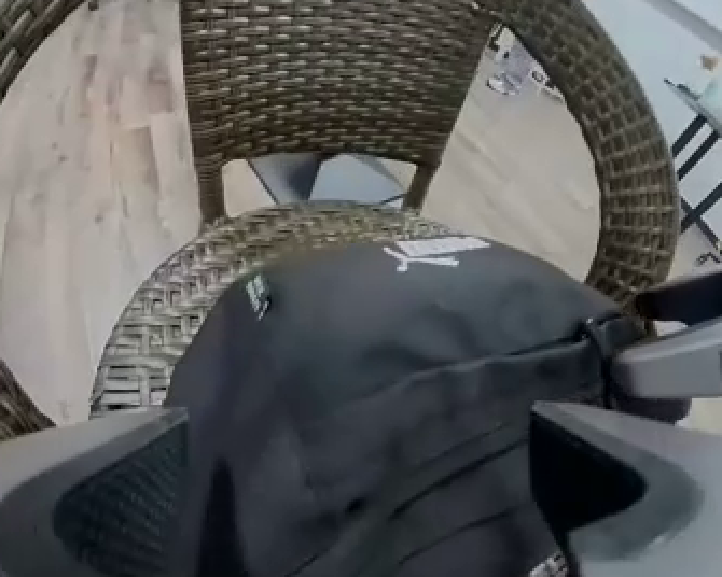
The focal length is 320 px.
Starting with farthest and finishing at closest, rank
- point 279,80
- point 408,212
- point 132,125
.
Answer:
point 132,125 → point 408,212 → point 279,80

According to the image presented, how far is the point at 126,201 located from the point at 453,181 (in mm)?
1049

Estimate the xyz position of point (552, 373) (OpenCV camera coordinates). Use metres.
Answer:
(0.106, 0.049, 0.163)

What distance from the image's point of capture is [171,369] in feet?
0.657

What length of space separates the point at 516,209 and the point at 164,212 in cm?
119.5

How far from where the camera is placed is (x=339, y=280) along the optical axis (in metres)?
0.166

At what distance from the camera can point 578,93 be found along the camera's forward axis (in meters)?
0.242

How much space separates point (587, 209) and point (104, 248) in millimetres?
1935

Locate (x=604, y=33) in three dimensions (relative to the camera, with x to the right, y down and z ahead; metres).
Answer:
(0.231, -0.237, 0.205)

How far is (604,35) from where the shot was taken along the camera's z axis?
8.11 inches

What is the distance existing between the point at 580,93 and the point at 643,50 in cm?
366.2

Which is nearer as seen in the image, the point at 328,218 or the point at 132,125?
the point at 328,218

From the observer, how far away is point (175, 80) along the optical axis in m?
0.976

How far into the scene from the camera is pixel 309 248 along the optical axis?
293 mm

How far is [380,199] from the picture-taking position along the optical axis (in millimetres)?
919

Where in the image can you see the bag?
[382, 358]

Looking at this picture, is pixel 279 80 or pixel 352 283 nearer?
pixel 352 283

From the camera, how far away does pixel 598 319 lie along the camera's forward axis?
181 millimetres
